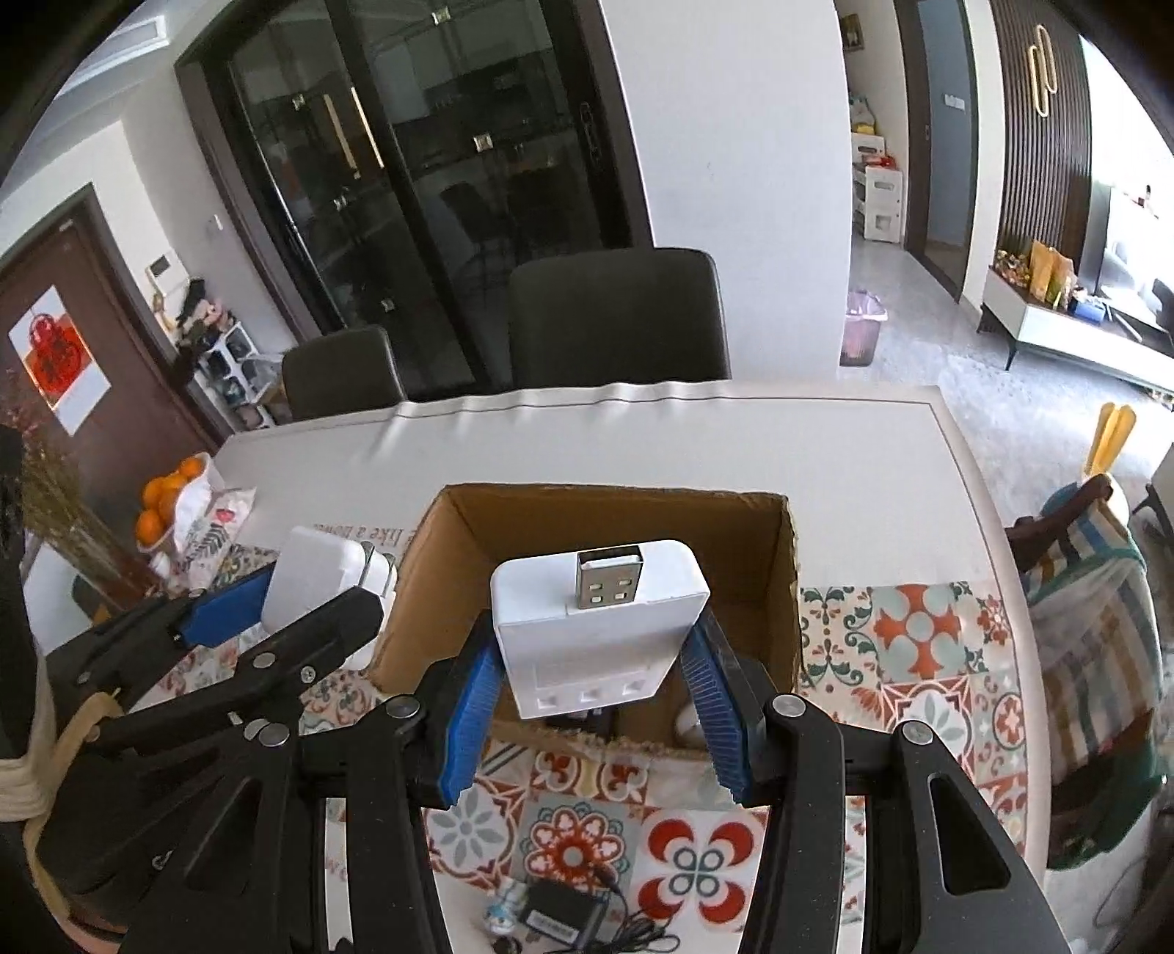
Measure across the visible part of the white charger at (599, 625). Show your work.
True size ≈ 4.7 cm
Endpoints: (498, 644), (703, 607)
Size in pixels = √((703 - 498)² + (644 - 607)²) = 208 px
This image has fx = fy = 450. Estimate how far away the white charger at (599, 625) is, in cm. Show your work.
Distance from the camera = focal length · true size / size in pixels = 450 · 4.7 / 208 = 10.2 cm
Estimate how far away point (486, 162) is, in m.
1.092
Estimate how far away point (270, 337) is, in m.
1.595
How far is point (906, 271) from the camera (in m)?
2.133
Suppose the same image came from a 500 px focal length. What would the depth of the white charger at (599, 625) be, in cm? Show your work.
Distance from the camera = focal length · true size / size in pixels = 500 · 4.7 / 208 = 11.3 cm
